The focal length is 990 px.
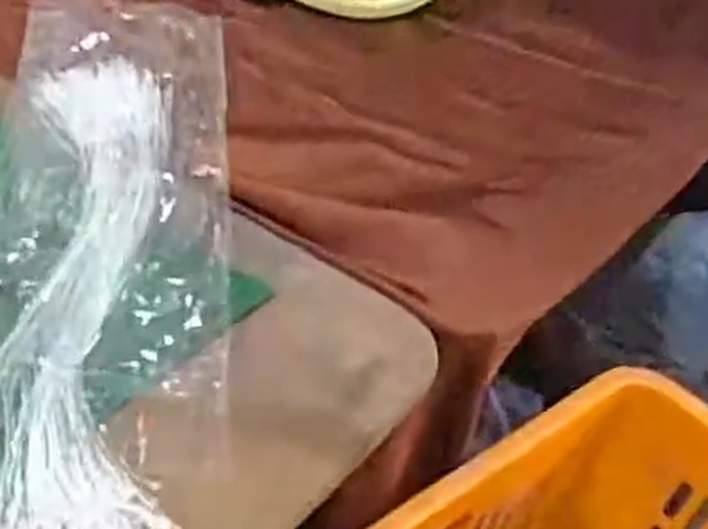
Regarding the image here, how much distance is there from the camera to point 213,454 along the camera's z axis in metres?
0.488

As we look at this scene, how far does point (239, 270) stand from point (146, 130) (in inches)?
6.13

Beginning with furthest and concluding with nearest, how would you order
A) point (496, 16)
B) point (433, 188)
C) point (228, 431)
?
1. point (496, 16)
2. point (433, 188)
3. point (228, 431)

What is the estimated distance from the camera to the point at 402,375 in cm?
56.0

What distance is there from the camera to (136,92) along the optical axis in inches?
28.92

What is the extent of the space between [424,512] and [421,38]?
0.417m

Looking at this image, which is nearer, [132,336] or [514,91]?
[132,336]

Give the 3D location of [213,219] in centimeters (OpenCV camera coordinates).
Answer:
(-9.0, -2.8, 63.1)

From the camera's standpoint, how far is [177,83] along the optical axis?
754mm

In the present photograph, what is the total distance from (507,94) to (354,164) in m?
0.133

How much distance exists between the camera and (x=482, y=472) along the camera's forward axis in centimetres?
69.1

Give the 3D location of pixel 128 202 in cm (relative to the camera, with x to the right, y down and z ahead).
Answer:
(-14.4, -4.0, 62.9)

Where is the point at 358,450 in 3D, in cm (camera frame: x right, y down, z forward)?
(0.2, 9.8, 51.9)

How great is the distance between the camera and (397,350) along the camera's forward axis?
0.572 m

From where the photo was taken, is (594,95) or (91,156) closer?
(91,156)

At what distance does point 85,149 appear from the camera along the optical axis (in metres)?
0.668

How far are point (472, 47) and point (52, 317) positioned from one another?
463 millimetres

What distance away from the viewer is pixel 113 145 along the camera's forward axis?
67.3 centimetres

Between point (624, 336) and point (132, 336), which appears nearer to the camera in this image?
point (132, 336)

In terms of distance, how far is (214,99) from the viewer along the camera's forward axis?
0.749 m

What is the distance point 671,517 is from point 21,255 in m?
0.548

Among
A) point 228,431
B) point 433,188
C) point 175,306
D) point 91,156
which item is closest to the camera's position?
point 228,431

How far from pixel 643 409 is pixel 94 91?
475mm
